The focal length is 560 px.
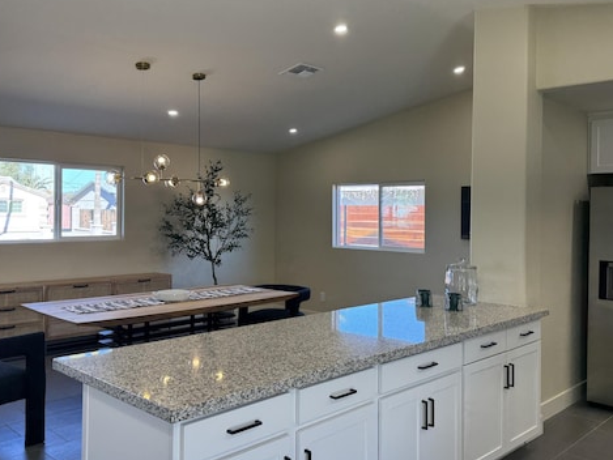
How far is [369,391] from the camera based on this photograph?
229 cm

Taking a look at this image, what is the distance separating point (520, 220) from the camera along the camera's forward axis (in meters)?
3.66

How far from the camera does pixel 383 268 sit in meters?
7.02

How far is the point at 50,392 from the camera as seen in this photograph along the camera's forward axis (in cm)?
458

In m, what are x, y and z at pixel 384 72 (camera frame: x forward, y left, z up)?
(5.23, -0.74, 1.48)

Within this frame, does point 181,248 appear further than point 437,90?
Yes

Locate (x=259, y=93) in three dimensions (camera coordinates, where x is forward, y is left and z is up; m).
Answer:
(5.52, 0.47, 1.35)

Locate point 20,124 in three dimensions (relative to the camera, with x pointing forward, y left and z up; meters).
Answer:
(5.82, 2.96, 1.09)

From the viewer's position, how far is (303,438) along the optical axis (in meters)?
2.02

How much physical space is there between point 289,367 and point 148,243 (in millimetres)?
5286

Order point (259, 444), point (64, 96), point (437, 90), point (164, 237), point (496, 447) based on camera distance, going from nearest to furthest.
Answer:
1. point (259, 444)
2. point (496, 447)
3. point (64, 96)
4. point (437, 90)
5. point (164, 237)

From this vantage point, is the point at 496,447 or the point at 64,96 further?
the point at 64,96

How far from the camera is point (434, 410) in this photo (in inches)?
104

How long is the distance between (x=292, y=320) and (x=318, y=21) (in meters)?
2.17

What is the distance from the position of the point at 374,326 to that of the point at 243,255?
5248 millimetres

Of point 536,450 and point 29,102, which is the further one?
point 29,102

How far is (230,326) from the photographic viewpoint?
22.9 ft

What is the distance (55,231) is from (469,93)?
15.9ft

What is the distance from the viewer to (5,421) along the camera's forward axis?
3984 millimetres

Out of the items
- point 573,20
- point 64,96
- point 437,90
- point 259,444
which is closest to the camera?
point 259,444

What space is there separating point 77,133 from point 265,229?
298 cm

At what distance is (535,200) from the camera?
378cm

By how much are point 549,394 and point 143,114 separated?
4582 mm
